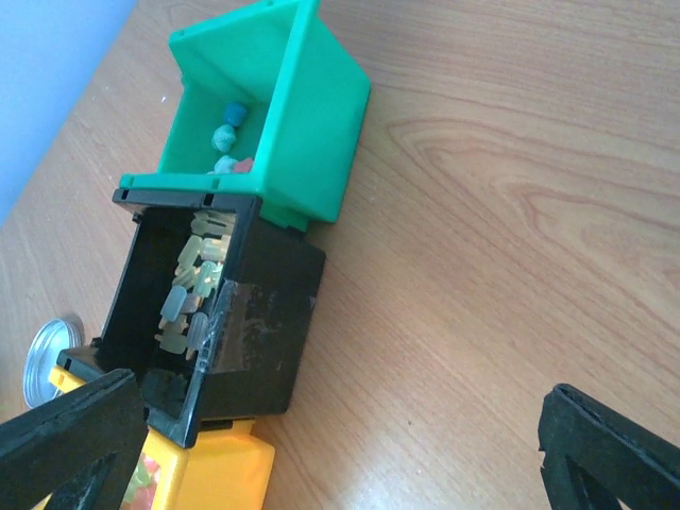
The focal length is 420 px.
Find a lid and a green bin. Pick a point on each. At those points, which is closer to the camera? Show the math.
Lid: pixel (57, 335), depth: about 41.9 cm
Green bin: pixel (268, 55), depth: about 28.0 cm
Depths: 28.0 < 41.9
Closer to the camera: green bin
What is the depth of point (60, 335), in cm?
41.7
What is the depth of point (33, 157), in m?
0.641
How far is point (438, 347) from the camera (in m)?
0.211
